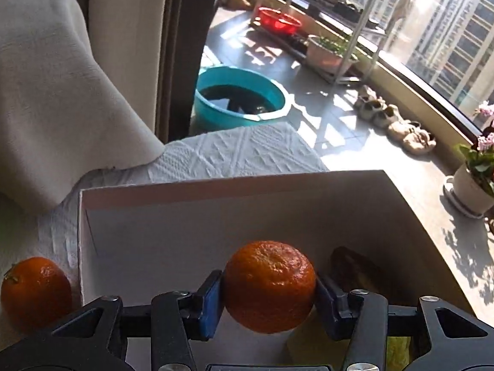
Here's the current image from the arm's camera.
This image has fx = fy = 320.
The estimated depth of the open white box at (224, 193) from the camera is 17 cm.
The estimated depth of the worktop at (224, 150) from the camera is 28 cm.
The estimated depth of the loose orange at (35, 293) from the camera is 13 cm.
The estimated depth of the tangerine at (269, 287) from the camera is 12 cm.
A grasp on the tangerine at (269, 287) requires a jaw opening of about 4 cm.
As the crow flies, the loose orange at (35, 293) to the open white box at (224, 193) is 12 cm.
